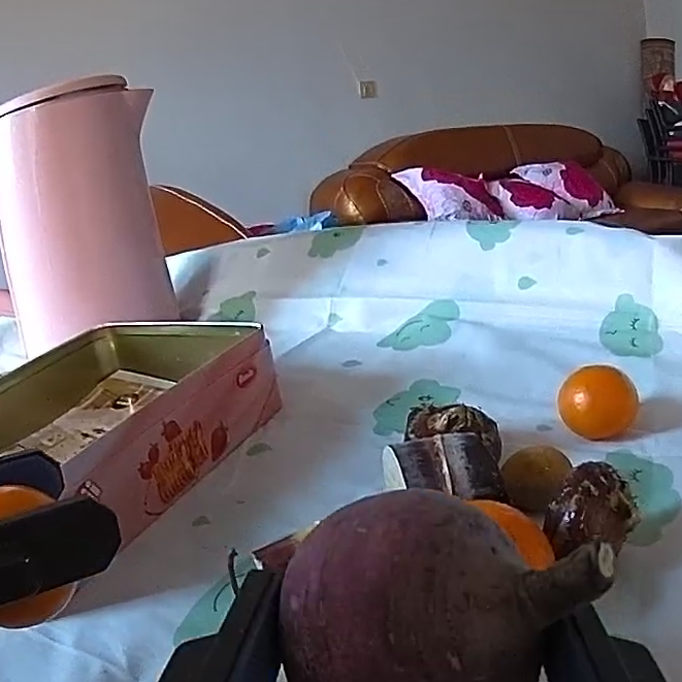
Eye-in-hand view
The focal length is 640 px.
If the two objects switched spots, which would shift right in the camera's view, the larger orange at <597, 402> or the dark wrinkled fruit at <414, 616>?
The dark wrinkled fruit
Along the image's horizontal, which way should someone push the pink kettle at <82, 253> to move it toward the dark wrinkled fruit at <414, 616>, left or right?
Right
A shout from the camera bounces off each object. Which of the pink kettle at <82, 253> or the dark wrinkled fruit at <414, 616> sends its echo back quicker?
The dark wrinkled fruit
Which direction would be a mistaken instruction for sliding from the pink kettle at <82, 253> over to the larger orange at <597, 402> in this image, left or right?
Left
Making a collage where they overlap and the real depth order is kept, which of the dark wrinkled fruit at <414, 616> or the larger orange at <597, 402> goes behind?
The larger orange
